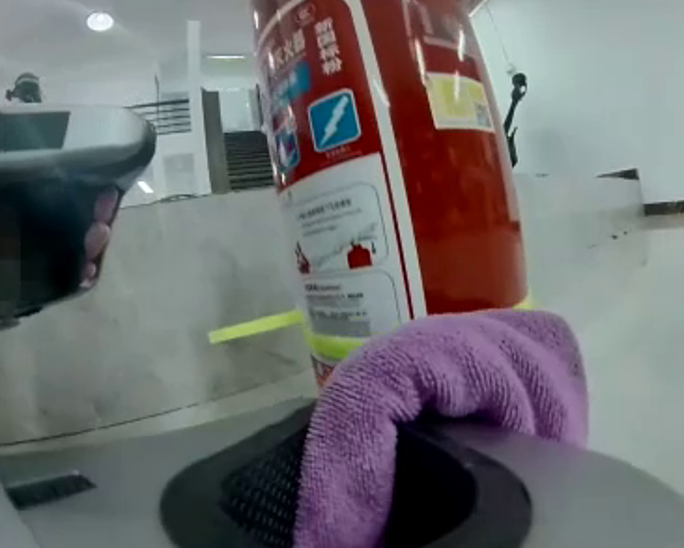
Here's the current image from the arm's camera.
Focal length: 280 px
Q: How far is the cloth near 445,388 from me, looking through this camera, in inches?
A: 3.1
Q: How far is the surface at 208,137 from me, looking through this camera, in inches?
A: 77.4
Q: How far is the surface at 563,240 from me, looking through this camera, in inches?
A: 30.7
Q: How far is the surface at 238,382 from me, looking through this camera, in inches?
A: 16.2
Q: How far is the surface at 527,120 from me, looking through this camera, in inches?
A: 82.9
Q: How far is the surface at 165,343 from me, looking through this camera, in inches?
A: 14.3
